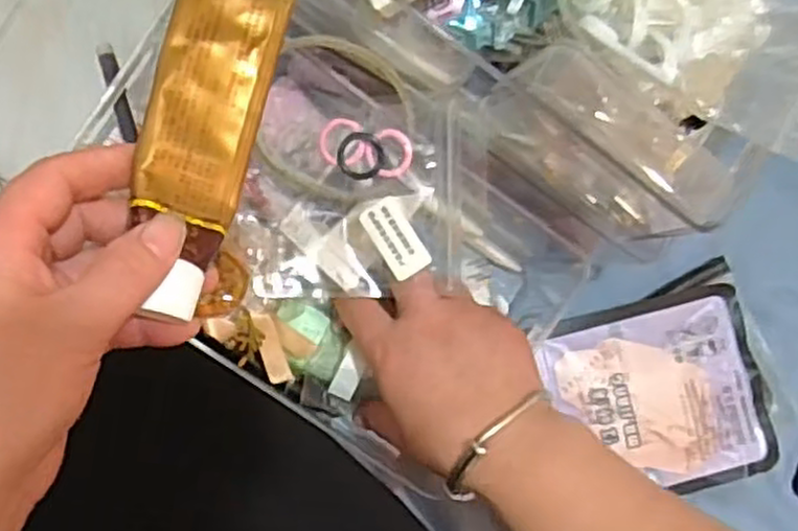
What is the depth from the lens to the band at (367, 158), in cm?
38.6
